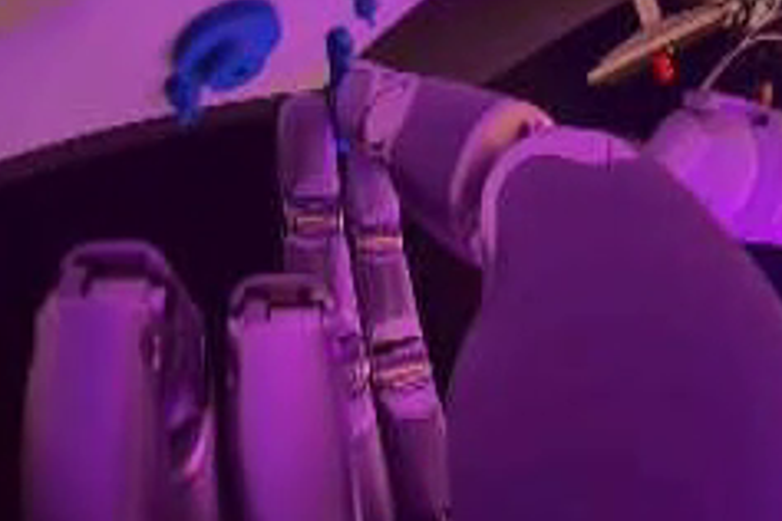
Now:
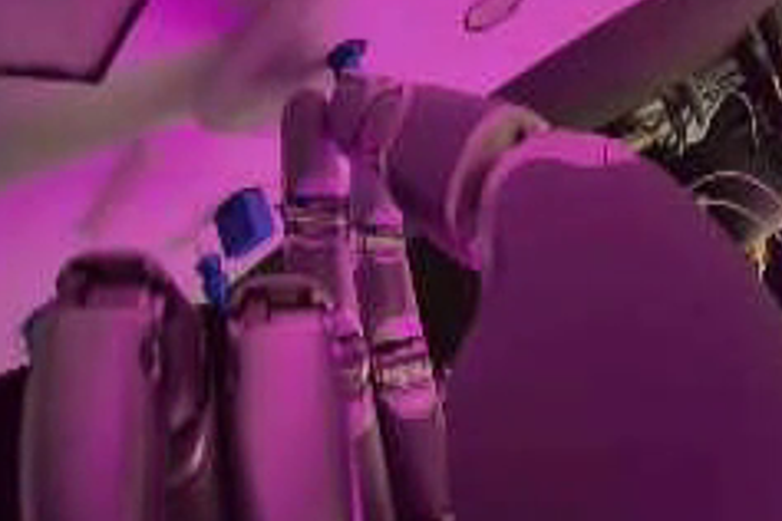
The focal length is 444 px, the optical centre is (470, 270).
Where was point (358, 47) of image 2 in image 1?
out of view
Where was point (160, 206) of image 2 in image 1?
out of view
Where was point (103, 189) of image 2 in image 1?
out of view
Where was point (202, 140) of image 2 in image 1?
out of view
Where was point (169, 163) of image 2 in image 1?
out of view
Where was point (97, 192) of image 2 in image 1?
out of view
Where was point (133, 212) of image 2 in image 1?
out of view
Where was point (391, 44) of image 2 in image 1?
out of view
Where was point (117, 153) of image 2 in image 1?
out of view
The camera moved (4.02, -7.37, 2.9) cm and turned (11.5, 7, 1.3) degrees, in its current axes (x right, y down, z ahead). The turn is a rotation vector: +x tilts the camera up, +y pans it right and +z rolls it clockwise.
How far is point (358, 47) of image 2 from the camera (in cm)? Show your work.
Same point in image 1: out of view, so can't triangulate
Estimated depth ≈ 11.5 cm
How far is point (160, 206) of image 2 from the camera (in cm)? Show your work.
Same point in image 1: out of view, so can't triangulate
Estimated depth ≈ 14.0 cm
